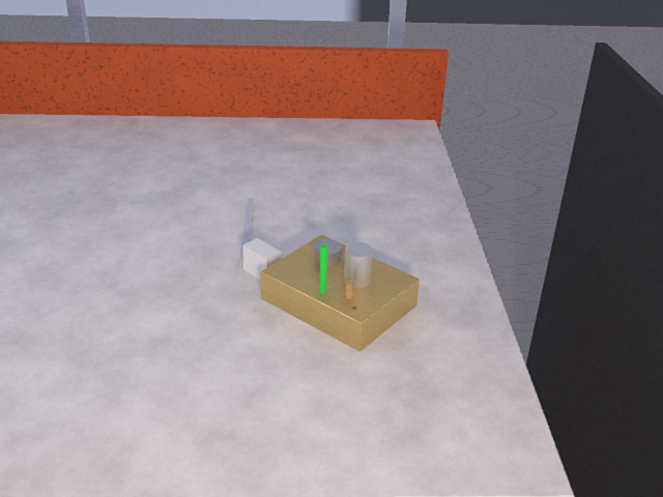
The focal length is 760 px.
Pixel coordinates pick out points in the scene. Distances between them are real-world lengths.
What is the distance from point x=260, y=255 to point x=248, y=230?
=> 5 inches.
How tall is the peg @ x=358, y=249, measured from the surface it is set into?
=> 2 inches.
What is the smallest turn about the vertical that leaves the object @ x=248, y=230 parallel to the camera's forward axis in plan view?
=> 3°.
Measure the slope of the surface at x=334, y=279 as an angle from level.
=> 0°.
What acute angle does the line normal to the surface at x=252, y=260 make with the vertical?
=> 90°.
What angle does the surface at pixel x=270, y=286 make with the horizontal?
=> 90°.
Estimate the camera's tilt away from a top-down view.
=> 58°.
